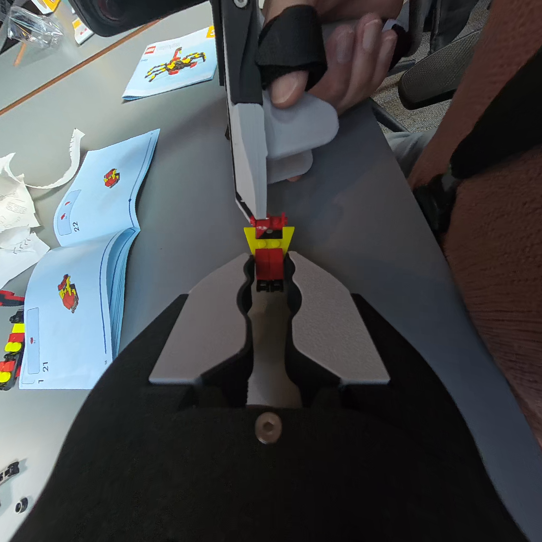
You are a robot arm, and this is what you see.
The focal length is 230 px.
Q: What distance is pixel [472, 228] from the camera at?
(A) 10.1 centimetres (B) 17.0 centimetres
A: A
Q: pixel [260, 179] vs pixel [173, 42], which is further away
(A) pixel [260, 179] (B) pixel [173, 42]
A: B
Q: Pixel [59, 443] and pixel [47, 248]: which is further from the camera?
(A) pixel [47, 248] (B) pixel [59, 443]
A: A
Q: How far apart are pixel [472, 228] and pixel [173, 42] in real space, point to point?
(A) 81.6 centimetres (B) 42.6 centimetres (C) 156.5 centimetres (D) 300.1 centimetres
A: B
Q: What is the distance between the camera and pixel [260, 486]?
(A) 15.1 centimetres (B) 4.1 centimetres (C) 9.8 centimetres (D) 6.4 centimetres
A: B
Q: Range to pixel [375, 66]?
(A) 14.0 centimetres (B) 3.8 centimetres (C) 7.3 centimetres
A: A
